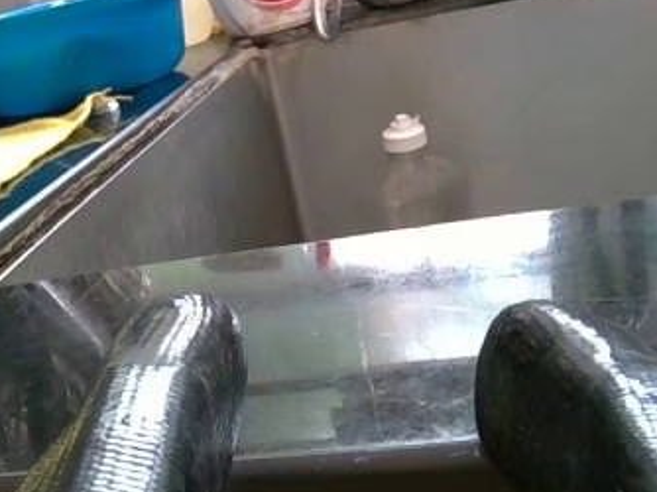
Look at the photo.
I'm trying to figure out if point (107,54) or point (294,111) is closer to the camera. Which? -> Point (107,54).
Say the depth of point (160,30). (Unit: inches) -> 18.5 inches.
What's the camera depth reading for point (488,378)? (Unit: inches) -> 3.9 inches.
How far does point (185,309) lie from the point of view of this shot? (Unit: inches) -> 3.7 inches.
